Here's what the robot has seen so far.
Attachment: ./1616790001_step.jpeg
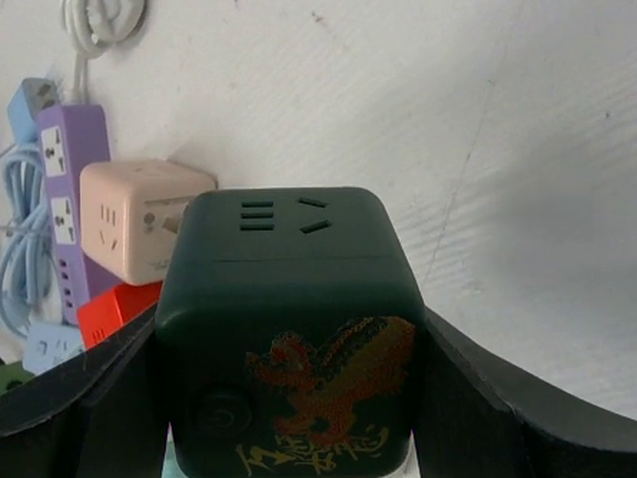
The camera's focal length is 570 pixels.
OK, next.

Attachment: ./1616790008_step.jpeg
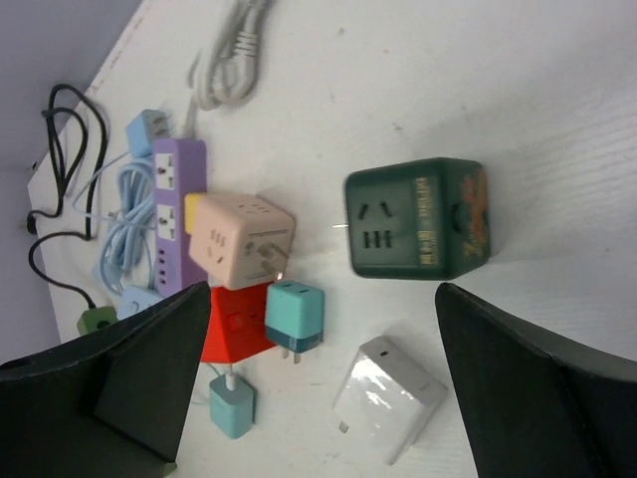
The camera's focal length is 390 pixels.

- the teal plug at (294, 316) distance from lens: 284 millimetres.
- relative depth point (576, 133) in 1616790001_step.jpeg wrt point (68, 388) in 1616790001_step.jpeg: 98 millimetres.
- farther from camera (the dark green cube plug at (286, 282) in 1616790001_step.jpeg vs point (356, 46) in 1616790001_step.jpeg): Point (356, 46) in 1616790001_step.jpeg.
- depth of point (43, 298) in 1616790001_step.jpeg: 527 millimetres.
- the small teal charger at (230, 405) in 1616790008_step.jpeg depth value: 346 millimetres.
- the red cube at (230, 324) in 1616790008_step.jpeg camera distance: 293 millimetres.
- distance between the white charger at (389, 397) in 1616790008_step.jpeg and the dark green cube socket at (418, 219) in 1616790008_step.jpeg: 119 millimetres.
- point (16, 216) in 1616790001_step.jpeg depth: 469 millimetres.
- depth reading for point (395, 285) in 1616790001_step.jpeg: 112 millimetres.
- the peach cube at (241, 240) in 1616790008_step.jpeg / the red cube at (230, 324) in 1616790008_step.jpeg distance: 68 millimetres.
